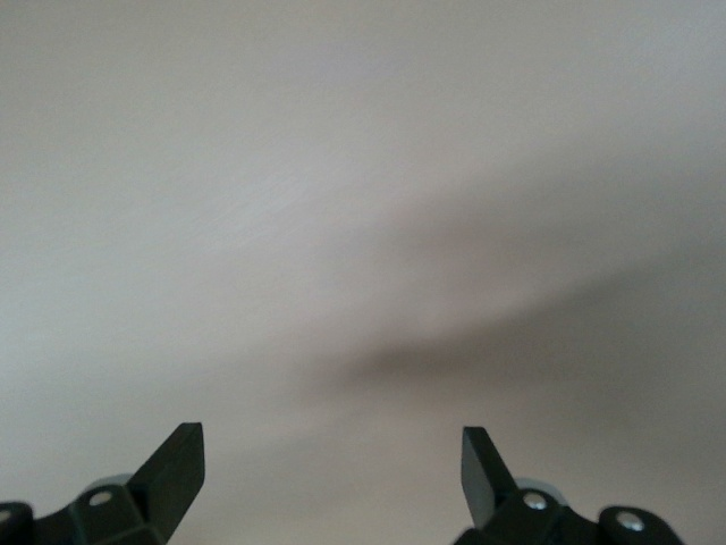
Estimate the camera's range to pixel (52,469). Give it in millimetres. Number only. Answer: 267
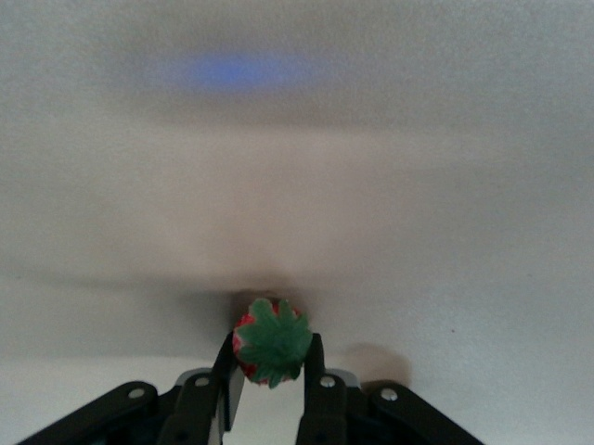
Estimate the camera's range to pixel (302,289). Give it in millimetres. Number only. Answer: 146
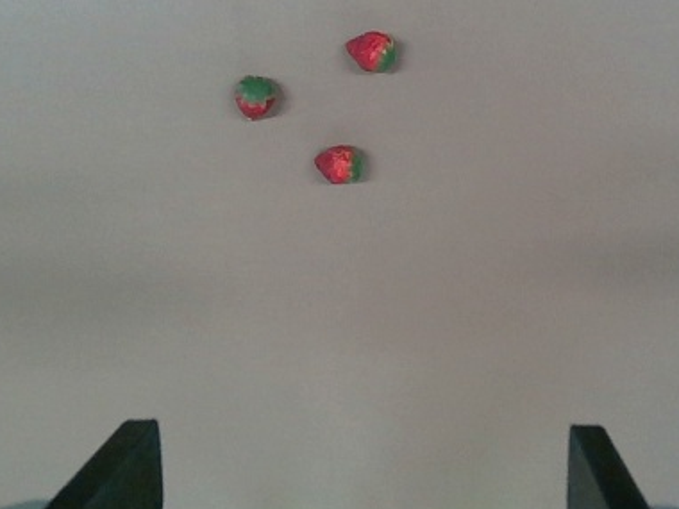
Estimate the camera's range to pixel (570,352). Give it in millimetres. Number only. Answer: 617
